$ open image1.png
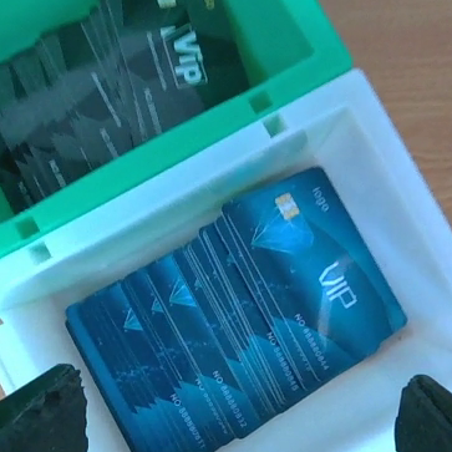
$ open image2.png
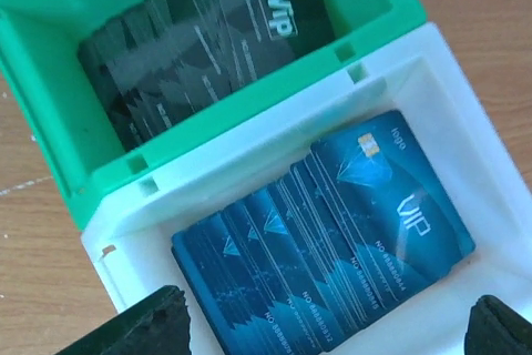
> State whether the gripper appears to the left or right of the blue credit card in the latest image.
left
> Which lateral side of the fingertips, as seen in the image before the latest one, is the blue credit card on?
right
